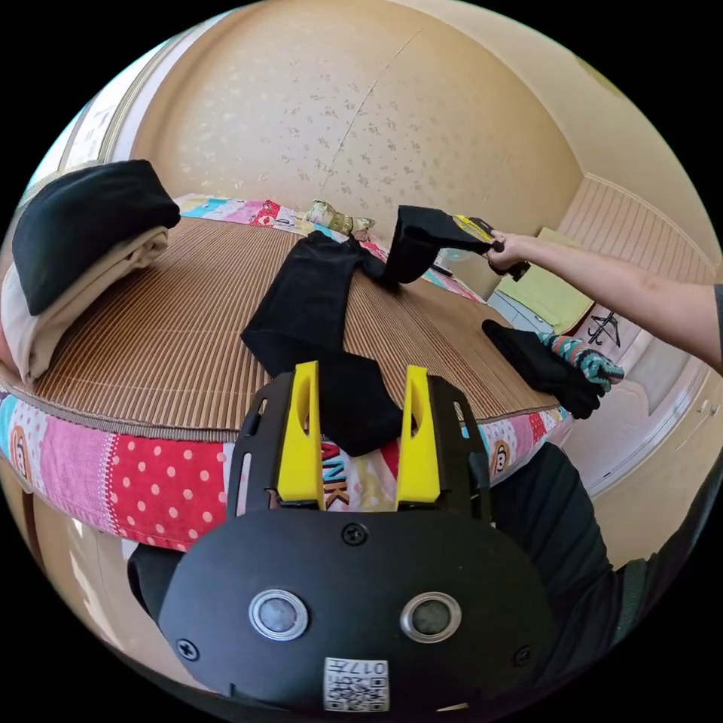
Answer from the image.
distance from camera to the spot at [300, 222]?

118.0 centimeters.

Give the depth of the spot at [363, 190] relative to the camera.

Its depth is about 148.2 centimeters.

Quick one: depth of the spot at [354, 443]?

About 25.1 centimeters.

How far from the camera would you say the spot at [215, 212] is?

Its depth is about 80.8 centimeters.

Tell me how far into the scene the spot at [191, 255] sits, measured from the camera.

42.6 centimeters, roughly.

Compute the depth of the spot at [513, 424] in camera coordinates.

Roughly 43.5 centimeters.

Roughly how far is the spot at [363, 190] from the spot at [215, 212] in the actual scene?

I get 126.3 centimeters.

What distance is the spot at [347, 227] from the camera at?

Around 141.8 centimeters.

